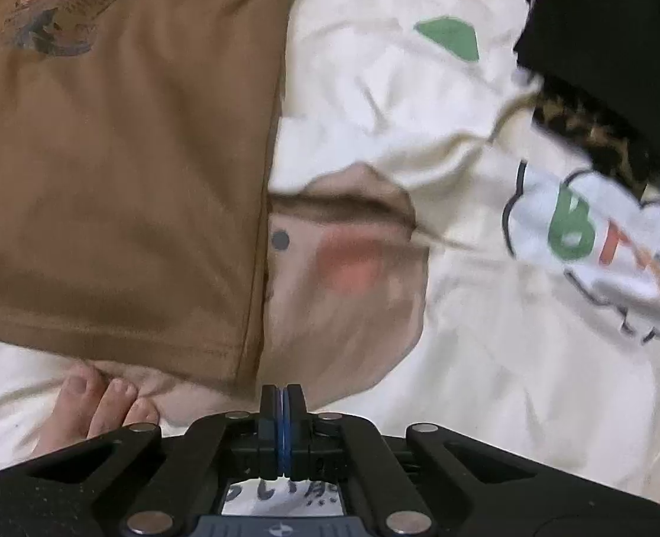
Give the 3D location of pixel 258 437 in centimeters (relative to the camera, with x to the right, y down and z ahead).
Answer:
(-1.5, 3.8, 9.2)

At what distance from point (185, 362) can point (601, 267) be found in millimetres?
231

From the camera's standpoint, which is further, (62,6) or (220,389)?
(62,6)

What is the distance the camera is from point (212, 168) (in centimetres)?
24.1

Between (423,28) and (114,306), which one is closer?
(114,306)

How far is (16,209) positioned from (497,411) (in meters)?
0.32

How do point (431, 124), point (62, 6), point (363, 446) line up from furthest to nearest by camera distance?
point (62, 6) > point (431, 124) > point (363, 446)

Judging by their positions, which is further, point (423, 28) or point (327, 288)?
point (423, 28)

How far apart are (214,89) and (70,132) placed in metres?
0.11

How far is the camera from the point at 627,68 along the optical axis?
20.9 centimetres

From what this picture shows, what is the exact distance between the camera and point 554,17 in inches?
8.75

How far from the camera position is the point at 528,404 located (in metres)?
0.20

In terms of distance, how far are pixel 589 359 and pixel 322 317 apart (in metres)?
0.15

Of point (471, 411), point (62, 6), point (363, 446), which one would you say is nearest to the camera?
point (363, 446)

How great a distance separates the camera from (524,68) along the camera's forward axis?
0.882 feet

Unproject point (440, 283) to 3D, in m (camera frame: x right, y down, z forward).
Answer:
(0.059, 0.007, 0.228)

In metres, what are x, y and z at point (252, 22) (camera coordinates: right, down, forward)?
(-0.053, -0.182, 0.284)

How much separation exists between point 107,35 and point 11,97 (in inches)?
3.89

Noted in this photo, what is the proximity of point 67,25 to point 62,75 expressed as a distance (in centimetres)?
7.6

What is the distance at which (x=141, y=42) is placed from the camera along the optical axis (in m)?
0.29

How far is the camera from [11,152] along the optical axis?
25.8 centimetres

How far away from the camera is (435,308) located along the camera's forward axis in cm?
22.4

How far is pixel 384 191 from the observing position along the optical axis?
0.718 feet
